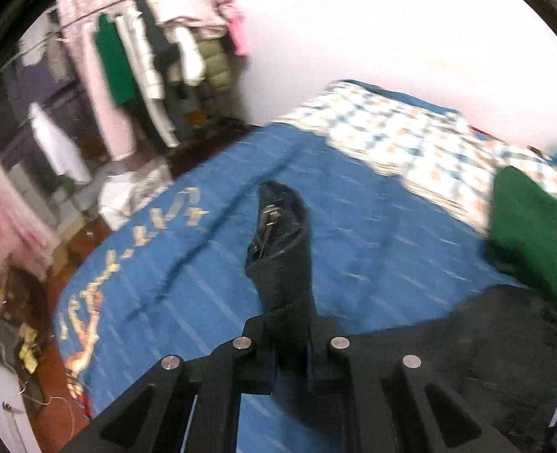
Which is at a greater distance from the camera, the spot at pixel x=413, y=293 or the clothes rack at x=150, y=66?
the clothes rack at x=150, y=66
Which is at a greater distance from the camera, the patterned quilt at x=412, y=145 or the bedspread at x=196, y=275?
the patterned quilt
Which is at a greater distance from the camera, the spot at pixel x=246, y=46 or the spot at pixel x=472, y=144?
the spot at pixel x=246, y=46
Which is at a greater distance from the camera, the spot at pixel x=431, y=310 or the spot at pixel x=245, y=224?
the spot at pixel x=245, y=224
Which is at a greater distance from the camera, the spot at pixel x=176, y=194 or the spot at pixel x=349, y=225?
the spot at pixel x=176, y=194
Could you work out the distance between the bedspread at x=196, y=275 and the patterned quilt at x=412, y=145? In millimeters, please.
602 millimetres
What is the true 3D distance from the spot at pixel x=246, y=46 to the clothes rack at x=150, y=66? In millimeters, please.
689 millimetres
